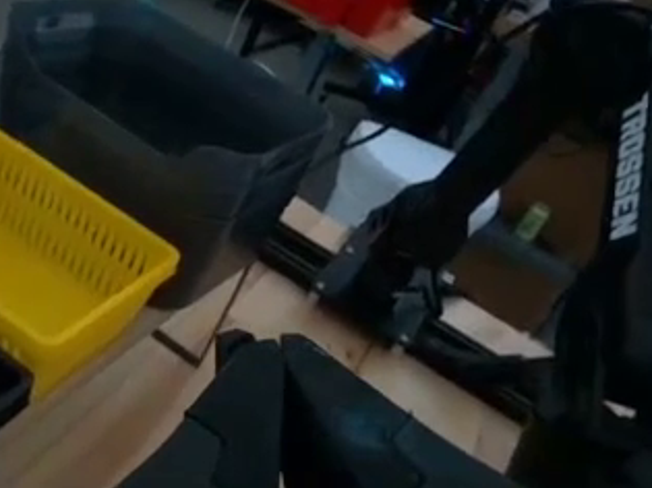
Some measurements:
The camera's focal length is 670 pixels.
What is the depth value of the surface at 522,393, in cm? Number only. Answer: 80.6
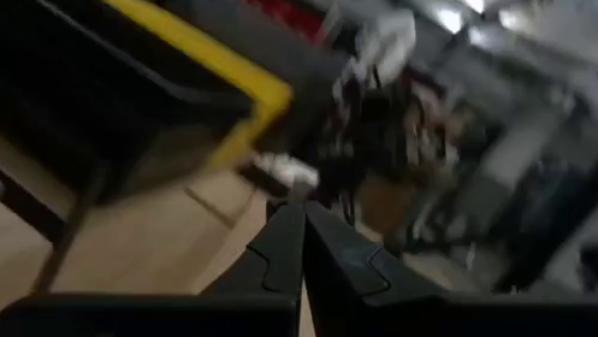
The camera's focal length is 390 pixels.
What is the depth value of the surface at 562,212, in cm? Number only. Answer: 73.2
